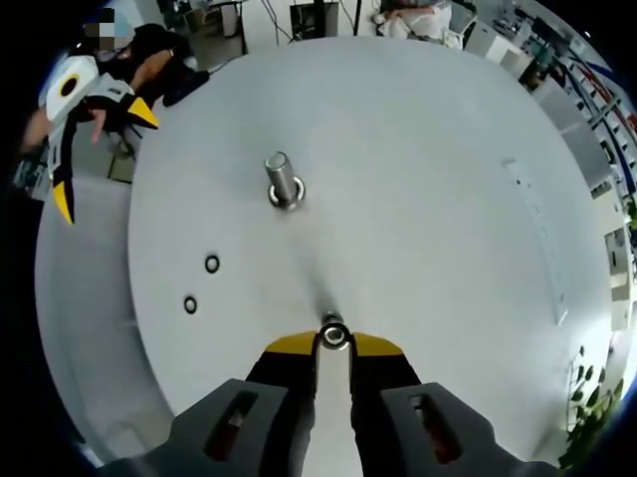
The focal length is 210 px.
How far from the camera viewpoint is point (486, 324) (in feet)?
0.57

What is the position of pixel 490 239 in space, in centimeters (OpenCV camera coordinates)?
(19.8, -0.3, 20.0)

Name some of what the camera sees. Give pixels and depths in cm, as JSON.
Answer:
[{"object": "large bolt", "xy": [283, 180], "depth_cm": 16.0}, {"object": "washer", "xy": [334, 335], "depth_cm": 12.1}]

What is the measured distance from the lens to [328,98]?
253mm

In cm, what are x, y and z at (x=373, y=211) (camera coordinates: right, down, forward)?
(4.7, -3.2, 20.8)

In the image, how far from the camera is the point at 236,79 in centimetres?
27.6

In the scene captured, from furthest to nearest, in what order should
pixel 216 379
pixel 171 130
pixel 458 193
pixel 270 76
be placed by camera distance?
pixel 270 76 > pixel 171 130 > pixel 458 193 > pixel 216 379

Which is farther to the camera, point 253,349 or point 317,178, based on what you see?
point 317,178

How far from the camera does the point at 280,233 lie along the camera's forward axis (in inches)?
7.95

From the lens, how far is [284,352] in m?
0.08

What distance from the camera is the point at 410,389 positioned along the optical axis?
0.05 meters

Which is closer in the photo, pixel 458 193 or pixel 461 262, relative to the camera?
pixel 461 262

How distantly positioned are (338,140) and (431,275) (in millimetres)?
183

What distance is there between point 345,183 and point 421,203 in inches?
3.35

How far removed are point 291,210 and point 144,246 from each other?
0.20m

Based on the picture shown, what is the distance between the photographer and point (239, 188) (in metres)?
0.21

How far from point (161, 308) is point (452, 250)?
331 mm

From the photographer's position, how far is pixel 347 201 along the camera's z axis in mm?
210
